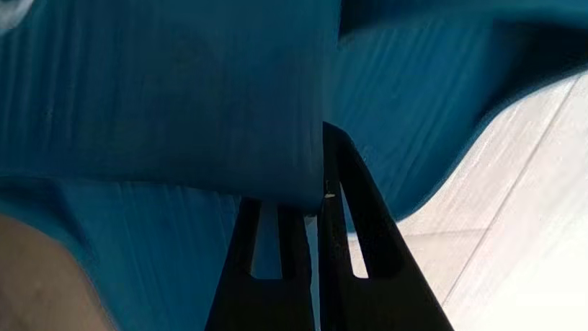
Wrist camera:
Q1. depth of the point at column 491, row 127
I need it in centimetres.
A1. Roughly 24.6 cm from the viewpoint.

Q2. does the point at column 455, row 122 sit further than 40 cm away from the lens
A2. No.

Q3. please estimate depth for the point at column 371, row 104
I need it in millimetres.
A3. I'd say 207 mm.

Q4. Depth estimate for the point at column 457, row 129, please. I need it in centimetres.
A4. 22.3 cm, roughly.

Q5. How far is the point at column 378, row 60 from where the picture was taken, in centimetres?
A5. Approximately 19.1 cm.

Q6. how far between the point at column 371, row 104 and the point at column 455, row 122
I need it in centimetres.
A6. roughly 4.3 cm

